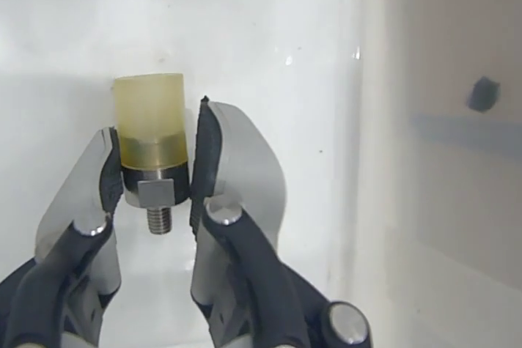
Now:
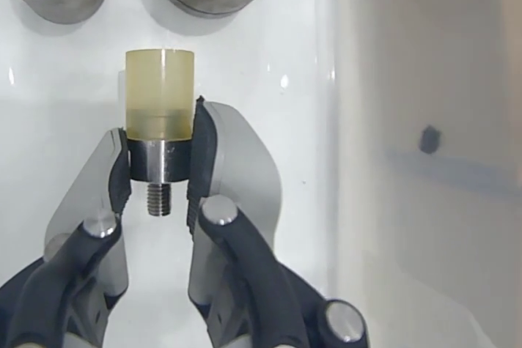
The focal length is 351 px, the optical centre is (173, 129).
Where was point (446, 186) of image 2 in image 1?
[499, 150]
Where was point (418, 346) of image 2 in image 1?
[452, 334]
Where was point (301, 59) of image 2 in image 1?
[324, 9]
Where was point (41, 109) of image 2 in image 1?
[18, 63]
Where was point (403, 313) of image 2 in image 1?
[434, 297]
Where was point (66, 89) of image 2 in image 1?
[48, 39]
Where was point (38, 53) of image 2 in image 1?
out of view
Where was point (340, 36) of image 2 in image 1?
out of view
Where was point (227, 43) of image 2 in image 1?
out of view
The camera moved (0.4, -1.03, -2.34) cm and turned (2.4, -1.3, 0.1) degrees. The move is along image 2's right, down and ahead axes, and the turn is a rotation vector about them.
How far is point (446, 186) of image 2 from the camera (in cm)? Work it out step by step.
Match in image 1: (499, 150)
Lens distortion: too large to triangulate
Estimated depth ≈ 12.2 cm
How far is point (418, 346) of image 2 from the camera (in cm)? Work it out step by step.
Match in image 1: (452, 334)
Lens distortion: too large to triangulate
Estimated depth ≈ 14.3 cm
